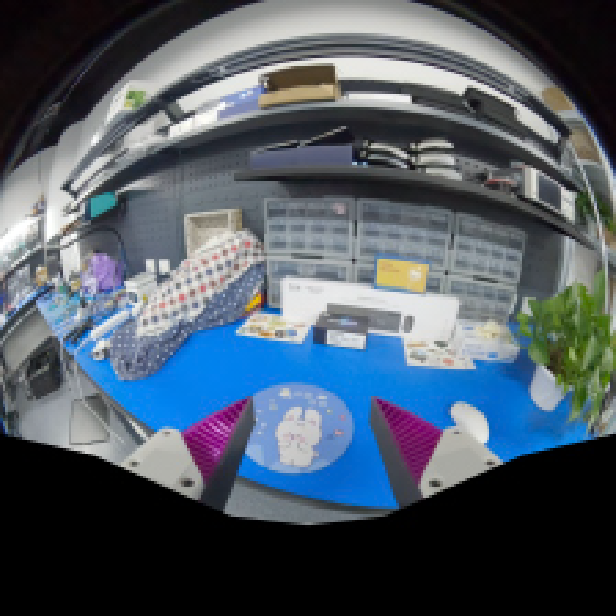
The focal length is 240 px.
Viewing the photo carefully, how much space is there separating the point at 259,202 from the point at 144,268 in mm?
914

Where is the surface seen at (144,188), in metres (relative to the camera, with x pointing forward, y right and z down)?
(1.014, -0.953, -0.689)

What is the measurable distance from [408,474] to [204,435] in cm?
9.7

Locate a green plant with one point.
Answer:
(578, 339)

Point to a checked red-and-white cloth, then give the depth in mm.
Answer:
[188,292], 653 mm

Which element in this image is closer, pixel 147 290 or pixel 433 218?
pixel 433 218

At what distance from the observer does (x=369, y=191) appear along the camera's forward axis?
0.73 metres

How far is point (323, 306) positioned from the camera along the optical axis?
27.84 inches

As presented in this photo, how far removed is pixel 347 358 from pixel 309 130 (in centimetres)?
77.4

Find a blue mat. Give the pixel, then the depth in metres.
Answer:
(262,378), 0.518 metres

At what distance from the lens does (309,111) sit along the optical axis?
54.0cm

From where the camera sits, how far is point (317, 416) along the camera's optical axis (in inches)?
16.36

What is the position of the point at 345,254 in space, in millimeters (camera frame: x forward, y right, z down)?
(693, 107, -156)

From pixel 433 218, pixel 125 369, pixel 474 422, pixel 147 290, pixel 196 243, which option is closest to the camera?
pixel 474 422

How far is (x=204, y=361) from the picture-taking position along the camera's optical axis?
1.852 ft

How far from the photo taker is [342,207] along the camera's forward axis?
2.092 feet

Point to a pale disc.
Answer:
(298,427)

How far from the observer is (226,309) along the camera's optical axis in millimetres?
717

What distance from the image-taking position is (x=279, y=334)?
0.69 metres

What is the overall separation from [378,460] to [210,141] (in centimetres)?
121.3

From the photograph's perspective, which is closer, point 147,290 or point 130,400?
point 130,400
